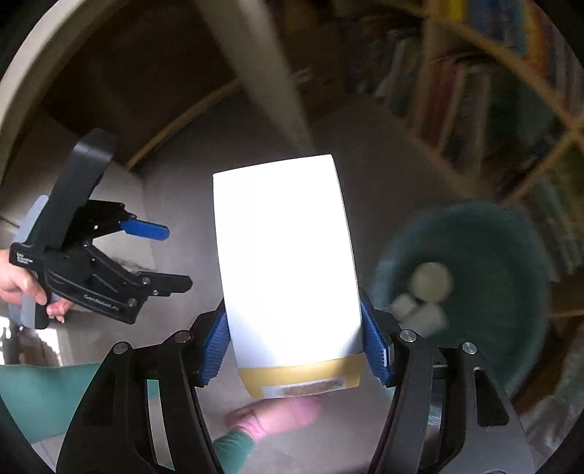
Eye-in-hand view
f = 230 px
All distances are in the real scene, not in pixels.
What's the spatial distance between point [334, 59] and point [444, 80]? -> 310mm
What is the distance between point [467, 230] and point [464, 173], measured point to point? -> 336mm
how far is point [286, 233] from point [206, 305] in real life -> 519mm
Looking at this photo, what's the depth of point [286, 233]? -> 105mm
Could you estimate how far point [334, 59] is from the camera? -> 456mm
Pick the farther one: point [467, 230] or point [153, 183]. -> Point [153, 183]
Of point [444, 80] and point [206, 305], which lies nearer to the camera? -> Point [444, 80]
